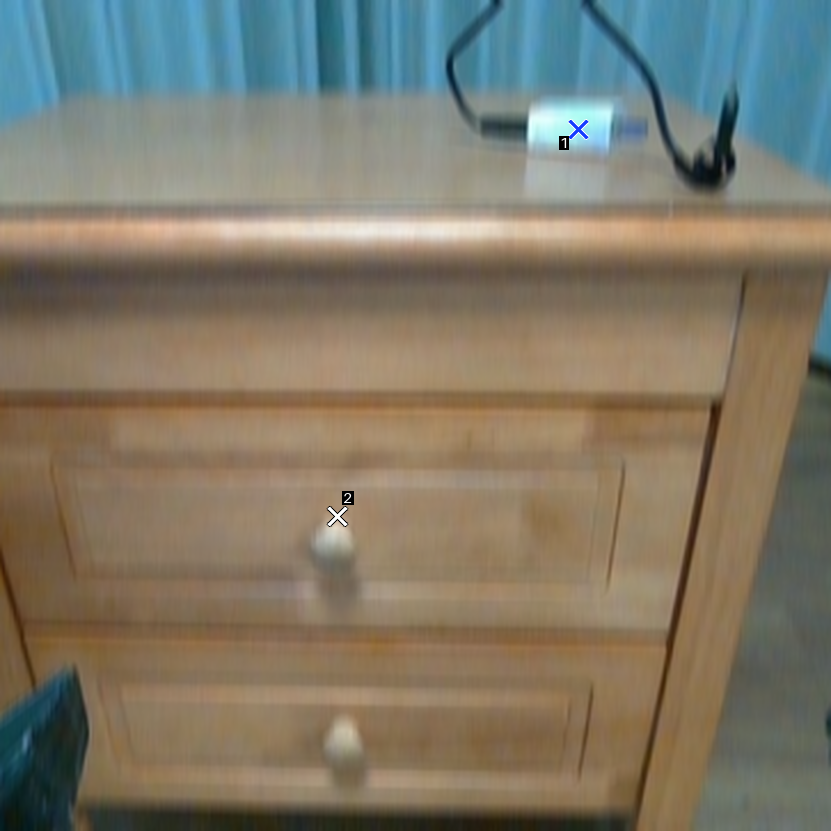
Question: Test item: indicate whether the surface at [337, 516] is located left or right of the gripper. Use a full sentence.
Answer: The side of the gripper that the surface at [337, 516] is on is the left.

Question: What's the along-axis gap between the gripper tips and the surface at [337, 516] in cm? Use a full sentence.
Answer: Depth-wise, along the approach, the surface at [337, 516] lies in front of the fingers by 32.5 centimetres.

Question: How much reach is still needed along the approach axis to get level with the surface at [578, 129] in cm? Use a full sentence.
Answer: Along where the gripper points, the separation between its tips and the surface at [578, 129] is 42.8 centimetres.

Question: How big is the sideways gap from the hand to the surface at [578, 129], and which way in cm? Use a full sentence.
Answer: With respect to the gripper tips, the lateral displacement of the surface at [578, 129] is 9.8 centimetres right.

